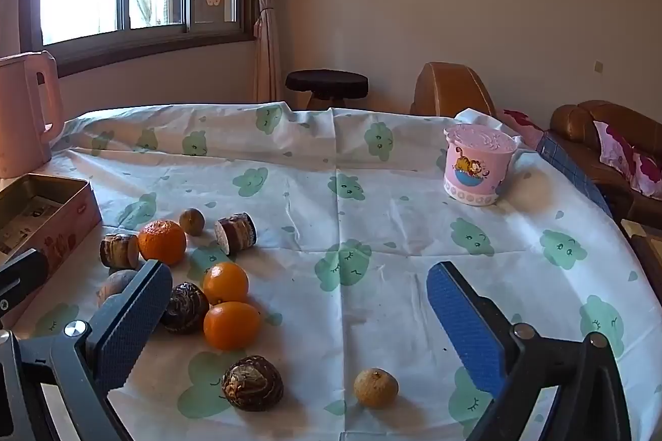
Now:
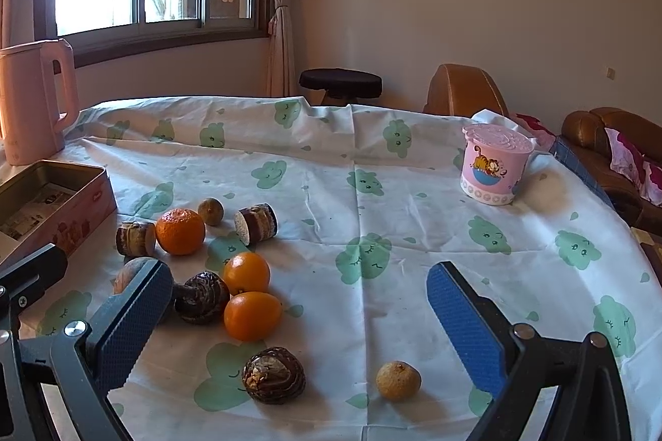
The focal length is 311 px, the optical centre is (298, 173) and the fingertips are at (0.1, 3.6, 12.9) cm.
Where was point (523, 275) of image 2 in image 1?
[507, 277]
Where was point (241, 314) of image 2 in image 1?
[220, 323]
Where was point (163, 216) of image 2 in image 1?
[145, 228]
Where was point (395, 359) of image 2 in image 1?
[373, 366]
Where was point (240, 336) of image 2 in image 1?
[220, 345]
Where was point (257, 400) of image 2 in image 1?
[237, 408]
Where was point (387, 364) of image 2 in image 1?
[364, 371]
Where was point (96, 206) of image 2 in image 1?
[81, 219]
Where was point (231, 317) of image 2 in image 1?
[210, 327]
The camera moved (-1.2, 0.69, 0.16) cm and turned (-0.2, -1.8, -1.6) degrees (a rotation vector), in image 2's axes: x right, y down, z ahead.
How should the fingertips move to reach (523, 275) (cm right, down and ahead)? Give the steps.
In image 1: (507, 277)
Lens distortion: too large to triangulate
Estimated depth ≈ 23.3 cm
Right of the camera ≈ 22.2 cm
Down from the camera ≈ 10.1 cm
Offset = (right, down, depth) - fingertips = (22.2, 10.1, 23.3) - (0.1, 3.6, 12.9) = (22.1, 6.5, 10.4) cm
Is that point where the fingertips would close? no
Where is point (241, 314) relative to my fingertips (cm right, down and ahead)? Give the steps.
In image 1: (220, 323)
Lens distortion: too large to triangulate
Estimated depth ≈ 18.0 cm
Right of the camera ≈ -3.6 cm
Down from the camera ≈ 8.9 cm
Offset = (right, down, depth) - fingertips = (-3.6, 8.9, 18.0) - (0.1, 3.6, 12.9) = (-3.7, 5.3, 5.1) cm
Is that point where the fingertips would close? no
